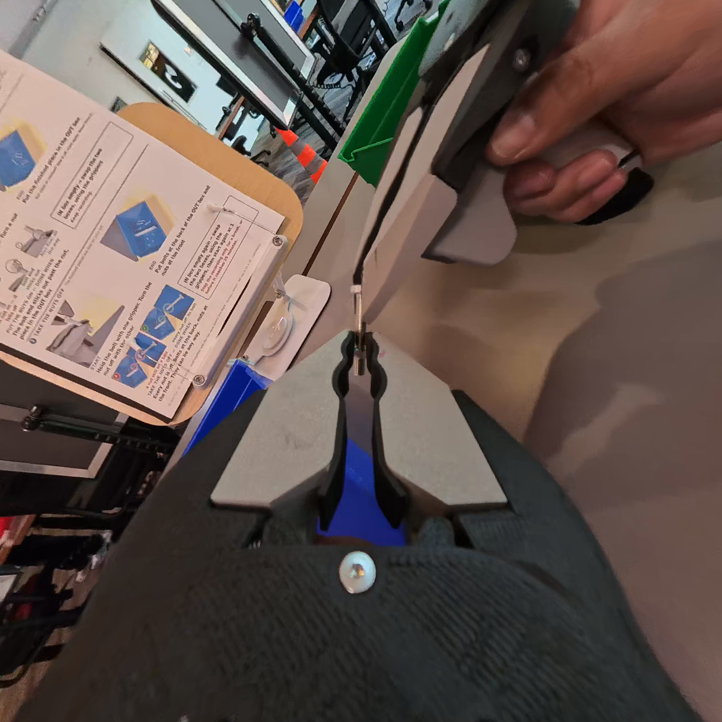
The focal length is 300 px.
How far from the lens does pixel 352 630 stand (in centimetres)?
4.4

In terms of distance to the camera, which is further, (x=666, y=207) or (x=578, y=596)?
(x=666, y=207)

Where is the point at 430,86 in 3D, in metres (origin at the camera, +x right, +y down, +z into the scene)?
(0.031, -0.123, 0.136)

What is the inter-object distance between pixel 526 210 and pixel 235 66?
857 mm

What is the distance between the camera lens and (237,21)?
0.67 m

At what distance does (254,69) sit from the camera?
2.319 ft

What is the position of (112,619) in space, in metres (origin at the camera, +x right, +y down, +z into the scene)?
(-0.039, 0.040, 0.047)

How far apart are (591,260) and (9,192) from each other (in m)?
0.58

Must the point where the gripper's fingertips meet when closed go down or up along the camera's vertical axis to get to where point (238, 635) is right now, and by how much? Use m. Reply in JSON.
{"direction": "down", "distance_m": 0.054}

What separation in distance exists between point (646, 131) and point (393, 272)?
0.13m

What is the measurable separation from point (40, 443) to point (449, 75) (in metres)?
0.93

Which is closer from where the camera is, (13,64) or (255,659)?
(255,659)

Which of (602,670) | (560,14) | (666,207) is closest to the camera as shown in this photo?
(602,670)

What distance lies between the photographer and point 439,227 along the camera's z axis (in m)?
0.12

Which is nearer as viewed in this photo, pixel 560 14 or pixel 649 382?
pixel 560 14

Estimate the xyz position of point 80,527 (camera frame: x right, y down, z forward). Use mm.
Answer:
(-1948, 1159, 2105)

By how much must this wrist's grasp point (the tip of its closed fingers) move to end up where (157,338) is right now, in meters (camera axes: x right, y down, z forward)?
(-0.241, -0.012, 0.207)

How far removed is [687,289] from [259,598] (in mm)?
274

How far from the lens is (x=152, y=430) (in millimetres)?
1931

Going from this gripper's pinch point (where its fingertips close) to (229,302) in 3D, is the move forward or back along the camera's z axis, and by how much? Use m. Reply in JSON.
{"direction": "forward", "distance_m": 0.215}

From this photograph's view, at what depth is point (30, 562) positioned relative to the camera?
2.33m

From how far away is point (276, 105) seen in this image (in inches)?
29.35

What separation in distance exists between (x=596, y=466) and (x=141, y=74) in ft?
24.45

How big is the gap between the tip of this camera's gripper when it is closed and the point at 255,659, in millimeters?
125

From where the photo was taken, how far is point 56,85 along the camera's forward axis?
336mm

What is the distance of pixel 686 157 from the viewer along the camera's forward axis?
0.714 ft

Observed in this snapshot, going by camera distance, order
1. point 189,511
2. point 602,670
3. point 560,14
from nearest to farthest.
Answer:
point 602,670, point 189,511, point 560,14
